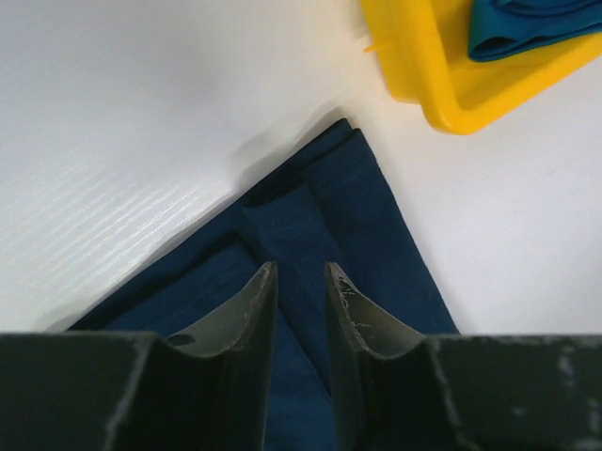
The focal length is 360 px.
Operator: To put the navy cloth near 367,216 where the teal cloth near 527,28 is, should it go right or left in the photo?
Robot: right
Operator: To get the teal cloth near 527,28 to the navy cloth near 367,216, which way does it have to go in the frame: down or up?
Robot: down
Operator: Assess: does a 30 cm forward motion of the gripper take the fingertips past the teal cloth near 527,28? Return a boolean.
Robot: true
